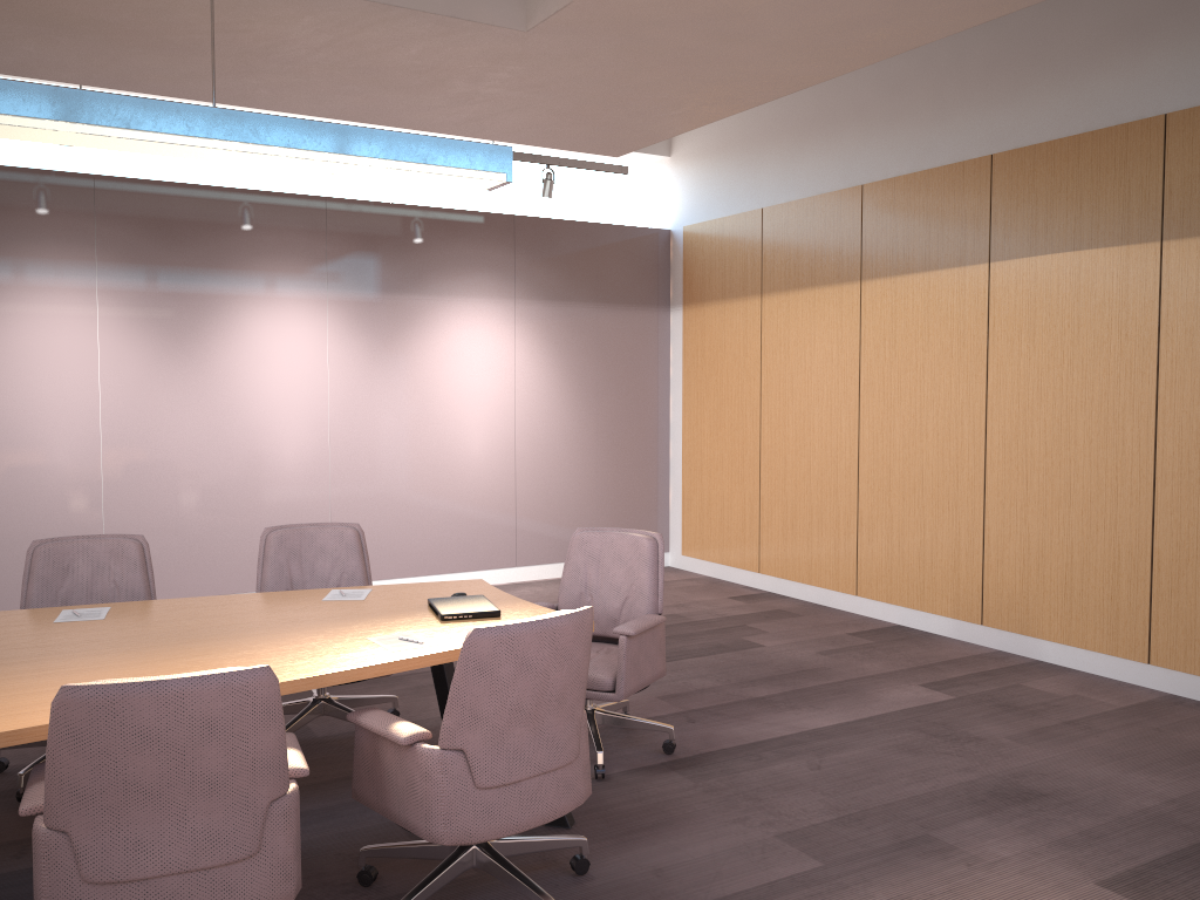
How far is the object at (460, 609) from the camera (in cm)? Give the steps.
Edges: (431, 609), (495, 605)
Real span ≈ 24.6 cm
Span in the image = √((495 - 431)² + (609 - 605)²) = 64 px
Focal length ≈ 1040 px
Distance from the camera = focal length × real span / span in the image = 1040 × 24.6 / 64 = 399.8 cm
